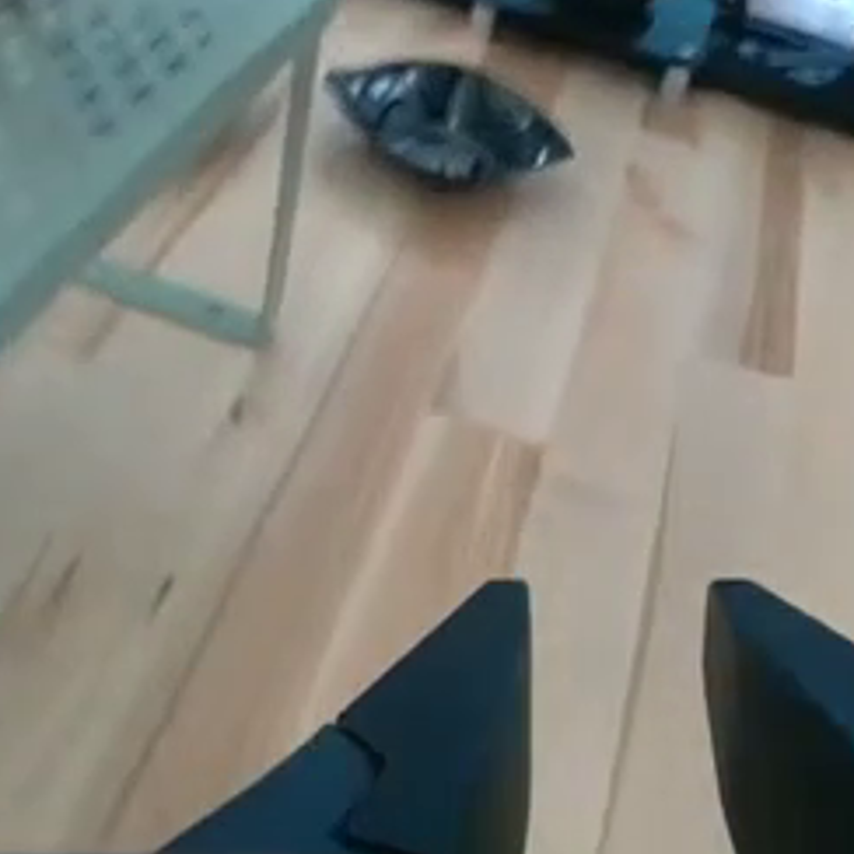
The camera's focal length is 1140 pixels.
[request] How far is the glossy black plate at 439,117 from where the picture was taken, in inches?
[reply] 19.5
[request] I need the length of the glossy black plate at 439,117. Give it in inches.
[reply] 3.9
